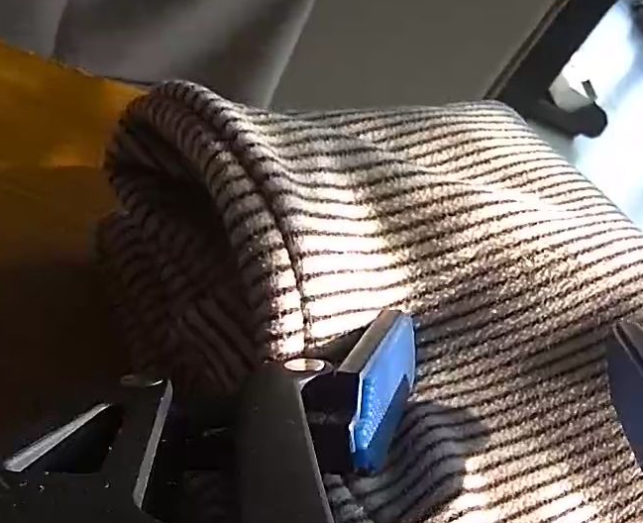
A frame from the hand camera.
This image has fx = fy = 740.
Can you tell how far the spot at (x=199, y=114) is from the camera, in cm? 14.8
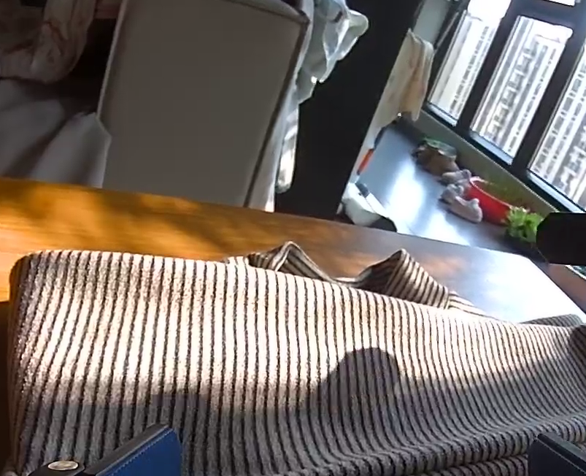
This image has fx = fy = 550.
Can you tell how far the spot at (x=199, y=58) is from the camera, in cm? 66.6
